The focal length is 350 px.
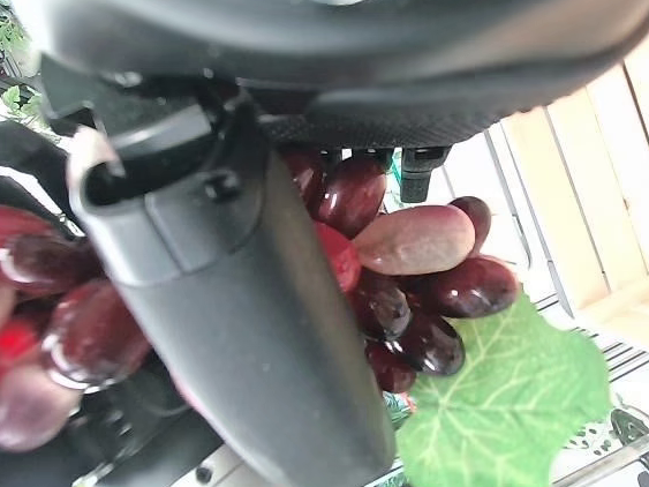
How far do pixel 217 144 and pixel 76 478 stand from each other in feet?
0.42

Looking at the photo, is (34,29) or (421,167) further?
(421,167)

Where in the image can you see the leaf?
[500,418]

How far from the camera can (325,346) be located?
65 millimetres

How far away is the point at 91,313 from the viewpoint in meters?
0.08

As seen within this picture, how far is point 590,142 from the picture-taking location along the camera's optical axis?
478mm

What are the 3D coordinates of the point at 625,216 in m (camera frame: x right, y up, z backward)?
(0.429, 0.039, -0.490)

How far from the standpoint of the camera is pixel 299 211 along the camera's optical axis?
63 mm

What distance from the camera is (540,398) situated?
0.11 m

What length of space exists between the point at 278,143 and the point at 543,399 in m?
0.11

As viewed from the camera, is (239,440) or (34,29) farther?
(239,440)

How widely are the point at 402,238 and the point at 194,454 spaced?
0.12m

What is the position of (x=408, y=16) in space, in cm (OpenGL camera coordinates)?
(1.0, 2.7, -4.2)

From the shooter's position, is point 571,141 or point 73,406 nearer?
point 73,406

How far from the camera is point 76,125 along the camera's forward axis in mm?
56

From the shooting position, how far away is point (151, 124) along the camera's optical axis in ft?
0.17

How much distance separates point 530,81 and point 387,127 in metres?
0.02

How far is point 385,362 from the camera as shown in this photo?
108mm

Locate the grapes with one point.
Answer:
(420, 267)
